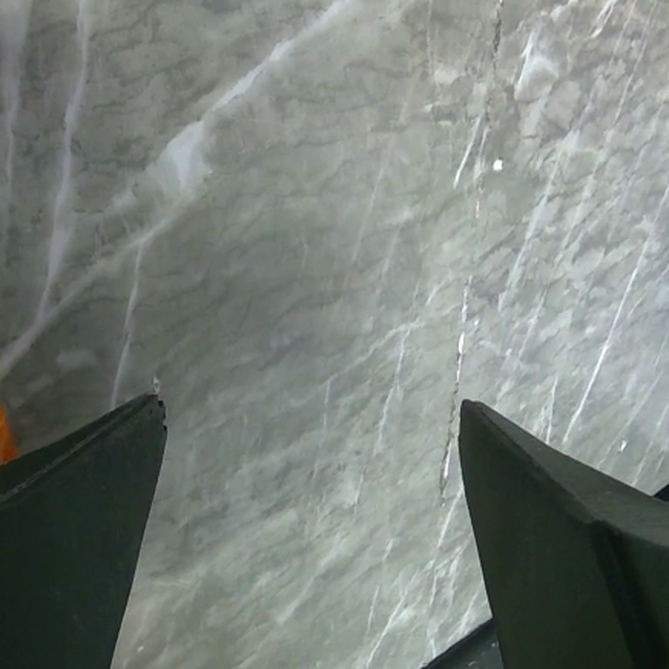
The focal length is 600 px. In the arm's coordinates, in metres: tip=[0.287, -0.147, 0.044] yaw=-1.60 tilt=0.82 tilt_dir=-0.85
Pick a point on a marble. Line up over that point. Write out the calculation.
Marble: pixel (330, 206)
Spot straight below the gripper: (236, 366)
Offset right in the image ≈ 0.033 m
Offset up in the image ≈ 0.043 m
Image right, in the arm's axes = (cos(yaw), sin(yaw)) = (cos(-1.60), sin(-1.60)) = (-0.029, -1.000)
Image up, in the arm's axes = (-sin(yaw), cos(yaw)) = (1.000, -0.029)
Move = offset right × image right + offset up × image up = 0.033 × (-0.029, -1.000) + 0.043 × (1.000, -0.029) = (0.042, -0.034) m
Target = tip + move = (0.287, -0.147) + (0.042, -0.034) = (0.329, -0.181) m
Length of the move = √(0.042² + (-0.034)²) = 0.054 m
Already lined up (within 0.02 m)? 0.054 ≥ 0.02, so no
